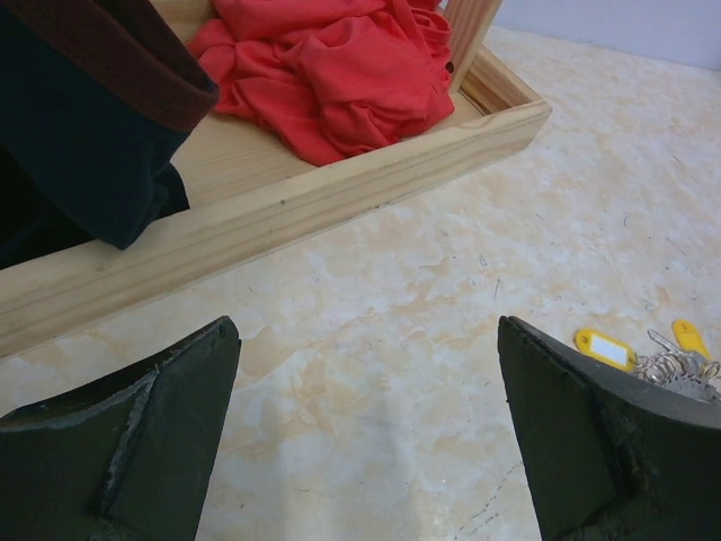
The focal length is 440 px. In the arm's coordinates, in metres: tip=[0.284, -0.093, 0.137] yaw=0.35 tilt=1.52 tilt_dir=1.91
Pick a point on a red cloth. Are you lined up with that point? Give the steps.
Red cloth: at (346, 78)
Spot straight below the gripper: (315, 435)
Error right in the image: about -0.007 m, ignoring height (the point only appears right of the landing spot because of the viewpoint)
Error up in the image: about 0.225 m
Image right, in the arm's axes = (cos(yaw), sin(yaw)) = (cos(0.35), sin(0.35)) = (0.939, 0.343)
Image up, in the arm's axes = (-sin(yaw), cos(yaw)) = (-0.343, 0.939)
Move = error right * image right + error up * image up = -0.007 * (0.939, 0.343) + 0.225 * (-0.343, 0.939) = (-0.084, 0.209) m
Goal = tip + move = (0.284, -0.093) + (-0.084, 0.209) = (0.200, 0.116) m
Length of the move = sqrt((-0.084)^2 + 0.209^2) = 0.225 m
Lined up (within 0.02 m)? 0.225 >= 0.02, so no
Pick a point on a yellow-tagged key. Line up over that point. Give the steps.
Yellow-tagged key: at (594, 344)
Spot straight below the gripper: (315, 435)
Error right in the image: about 0.206 m
Error up in the image: about 0.082 m
Image right, in the arm's axes = (cos(yaw), sin(yaw)) = (cos(0.35), sin(0.35)) = (0.939, 0.343)
Image up, in the arm's axes = (-sin(yaw), cos(yaw)) = (-0.343, 0.939)
Move = error right * image right + error up * image up = 0.206 * (0.939, 0.343) + 0.082 * (-0.343, 0.939) = (0.165, 0.148) m
Goal = tip + move = (0.284, -0.093) + (0.165, 0.148) = (0.449, 0.055) m
Length of the move = sqrt(0.165^2 + 0.148^2) = 0.222 m
Lined up before moving (within 0.02 m)? 0.222 >= 0.02, so no
